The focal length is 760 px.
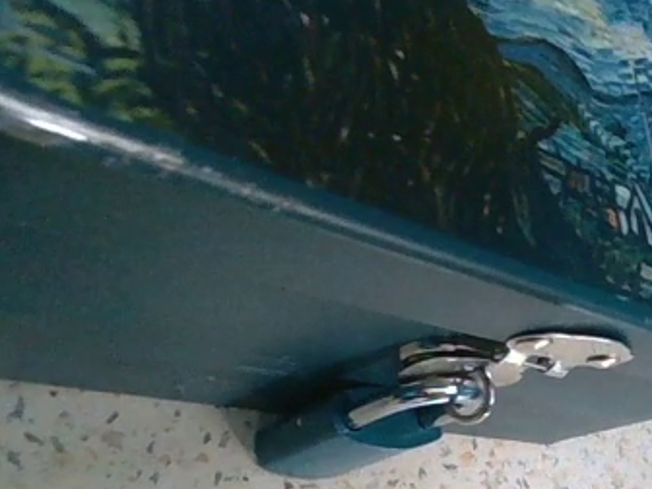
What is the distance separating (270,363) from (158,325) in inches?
0.85

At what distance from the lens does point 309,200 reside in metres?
0.070

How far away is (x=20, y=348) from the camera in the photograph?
0.350 ft

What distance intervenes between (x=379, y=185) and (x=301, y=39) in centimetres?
1.6

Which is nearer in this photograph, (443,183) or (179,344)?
(443,183)

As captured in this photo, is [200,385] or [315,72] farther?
[200,385]

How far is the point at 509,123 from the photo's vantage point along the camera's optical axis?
0.092m

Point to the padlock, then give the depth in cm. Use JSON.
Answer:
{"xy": [358, 427], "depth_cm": 11.8}

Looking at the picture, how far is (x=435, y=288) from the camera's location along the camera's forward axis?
0.271 ft

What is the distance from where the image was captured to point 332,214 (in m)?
0.071

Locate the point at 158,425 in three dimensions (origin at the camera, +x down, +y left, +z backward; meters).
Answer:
(0.031, 0.028, -0.131)

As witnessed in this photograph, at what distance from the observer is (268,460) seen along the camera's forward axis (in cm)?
13.6

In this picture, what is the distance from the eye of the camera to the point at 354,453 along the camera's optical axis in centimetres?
12.4

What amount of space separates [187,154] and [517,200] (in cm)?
4.1

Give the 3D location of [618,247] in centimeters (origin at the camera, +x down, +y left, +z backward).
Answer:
(0.0, -3.9, -9.9)

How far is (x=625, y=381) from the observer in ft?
0.421

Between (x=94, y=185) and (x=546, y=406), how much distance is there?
0.110m
